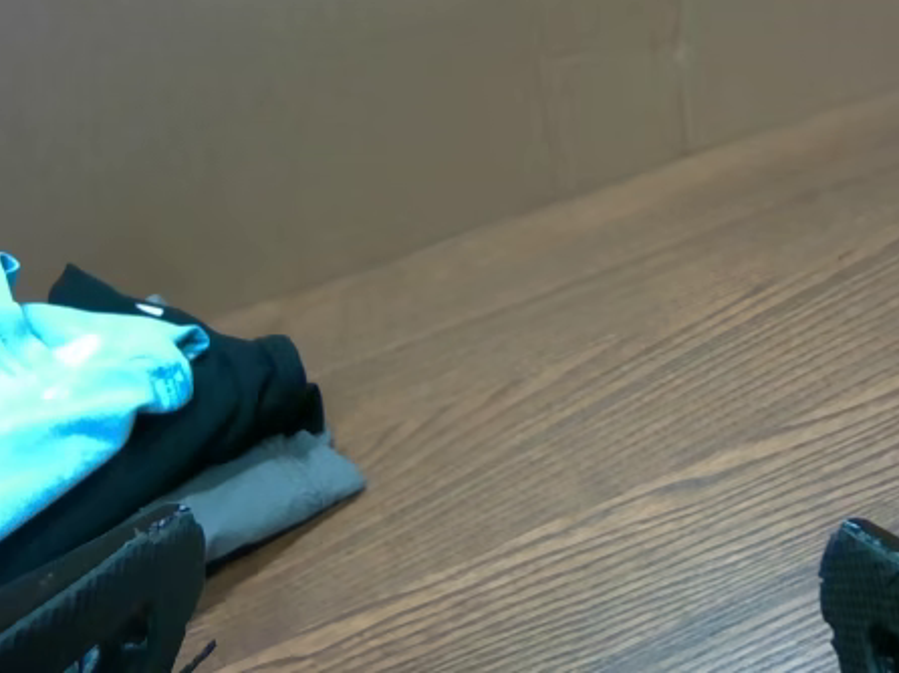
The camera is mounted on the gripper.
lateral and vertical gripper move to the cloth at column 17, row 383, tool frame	left: 23.6 centimeters, then down: 9.3 centimeters
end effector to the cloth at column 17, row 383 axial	18.8 centimeters
